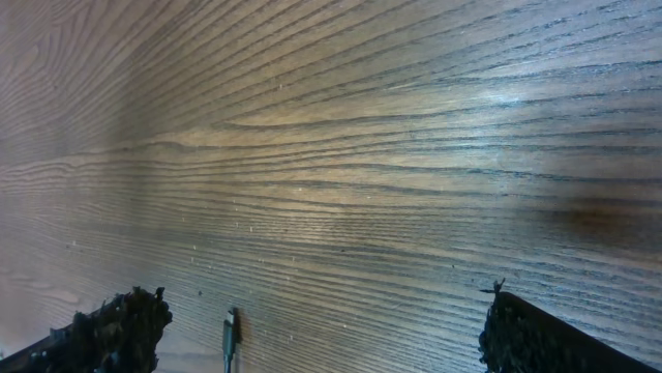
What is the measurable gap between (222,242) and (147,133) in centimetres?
11.1

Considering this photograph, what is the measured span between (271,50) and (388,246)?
119mm

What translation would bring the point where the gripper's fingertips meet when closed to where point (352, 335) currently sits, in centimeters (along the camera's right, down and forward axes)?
(1.3, 4.4, 8.1)

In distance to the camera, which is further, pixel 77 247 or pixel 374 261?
pixel 77 247

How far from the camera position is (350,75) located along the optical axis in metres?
0.16

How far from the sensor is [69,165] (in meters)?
0.35

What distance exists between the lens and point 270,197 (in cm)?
19.5

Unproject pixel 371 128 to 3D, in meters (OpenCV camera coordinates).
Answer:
(0.020, -0.026, 0.154)

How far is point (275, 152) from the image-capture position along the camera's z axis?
0.617 feet

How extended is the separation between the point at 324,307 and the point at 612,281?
0.13 meters

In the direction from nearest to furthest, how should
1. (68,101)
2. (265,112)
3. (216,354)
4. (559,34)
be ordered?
(559,34), (265,112), (216,354), (68,101)

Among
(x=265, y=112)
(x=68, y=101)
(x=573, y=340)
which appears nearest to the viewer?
(x=573, y=340)

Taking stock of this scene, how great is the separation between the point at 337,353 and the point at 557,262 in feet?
0.39

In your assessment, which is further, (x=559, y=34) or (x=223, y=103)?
(x=223, y=103)

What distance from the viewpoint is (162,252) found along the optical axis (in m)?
0.27

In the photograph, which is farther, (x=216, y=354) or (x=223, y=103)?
(x=216, y=354)

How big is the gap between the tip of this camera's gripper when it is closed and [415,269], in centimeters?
6.9

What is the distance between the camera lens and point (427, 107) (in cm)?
13.9

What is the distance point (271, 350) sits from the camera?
21.4 centimetres

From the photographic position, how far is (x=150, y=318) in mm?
87

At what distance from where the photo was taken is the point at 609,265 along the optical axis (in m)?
0.11

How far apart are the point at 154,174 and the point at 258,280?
0.12 meters

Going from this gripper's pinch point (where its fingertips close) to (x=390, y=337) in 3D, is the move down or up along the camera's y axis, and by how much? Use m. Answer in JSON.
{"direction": "down", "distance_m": 0.039}

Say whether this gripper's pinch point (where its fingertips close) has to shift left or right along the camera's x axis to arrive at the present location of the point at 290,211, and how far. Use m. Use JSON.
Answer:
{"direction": "left", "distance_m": 0.021}

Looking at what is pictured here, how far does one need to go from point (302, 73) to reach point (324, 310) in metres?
0.13

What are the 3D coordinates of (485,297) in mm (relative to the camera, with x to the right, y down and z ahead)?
(64, 46, 136)

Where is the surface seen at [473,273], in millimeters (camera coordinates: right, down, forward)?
(60, 36, 138)
